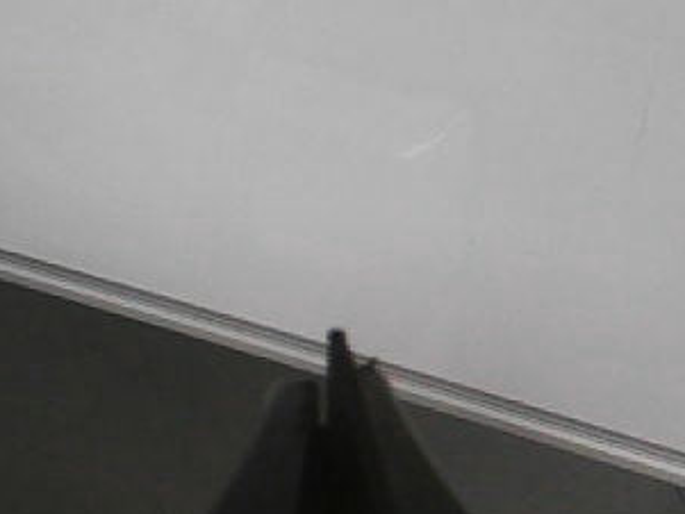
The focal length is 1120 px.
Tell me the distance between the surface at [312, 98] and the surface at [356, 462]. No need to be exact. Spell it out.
Thirty-three centimetres

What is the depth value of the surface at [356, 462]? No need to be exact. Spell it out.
Ten centimetres

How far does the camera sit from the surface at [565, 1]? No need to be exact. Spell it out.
Thirty-seven centimetres

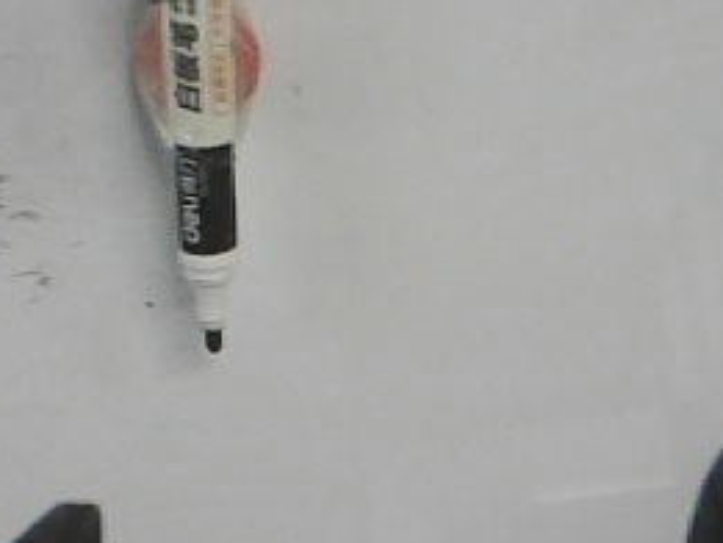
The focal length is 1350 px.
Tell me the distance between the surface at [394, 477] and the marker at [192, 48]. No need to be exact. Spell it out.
Fourteen centimetres

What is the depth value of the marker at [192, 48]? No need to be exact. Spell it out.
Thirty-one centimetres

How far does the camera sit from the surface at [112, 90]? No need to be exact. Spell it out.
Thirty-four centimetres

